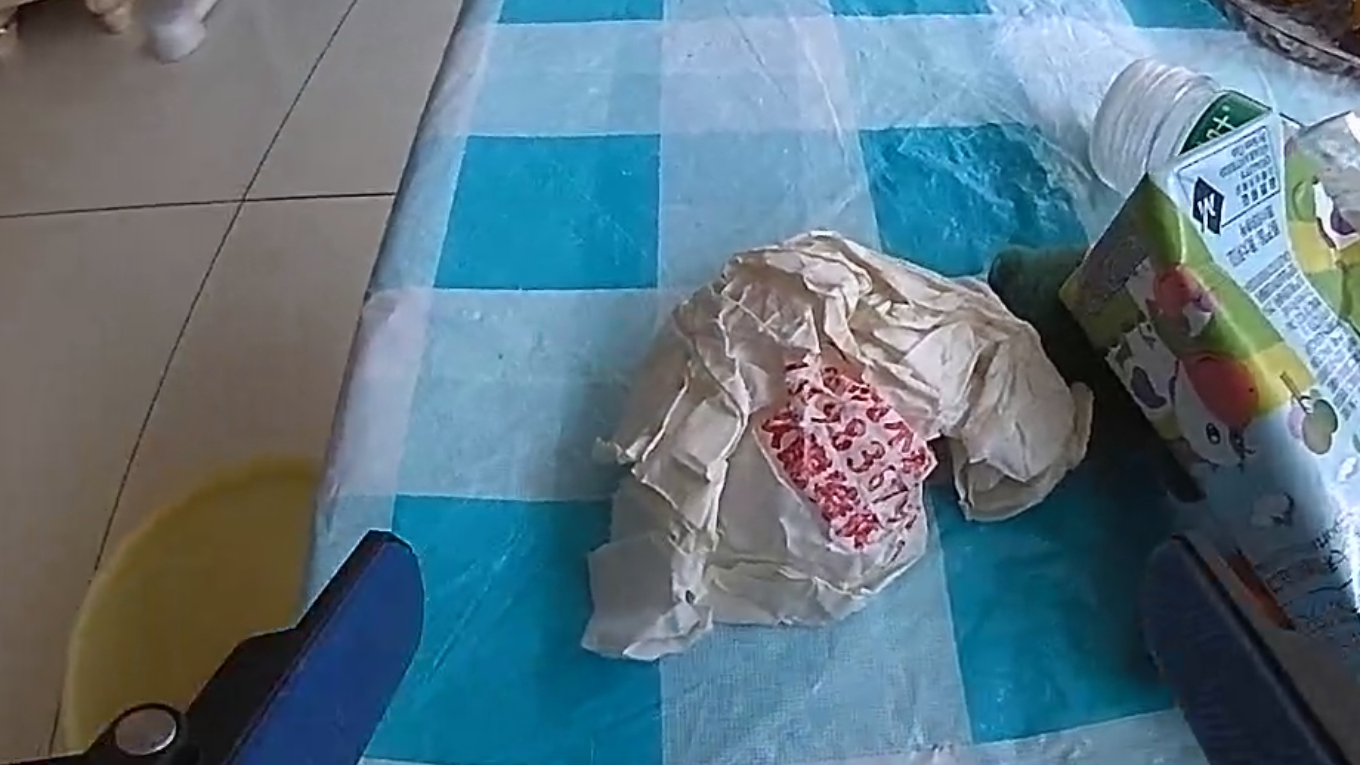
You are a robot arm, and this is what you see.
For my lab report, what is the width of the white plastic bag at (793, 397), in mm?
91
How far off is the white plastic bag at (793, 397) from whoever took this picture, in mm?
159
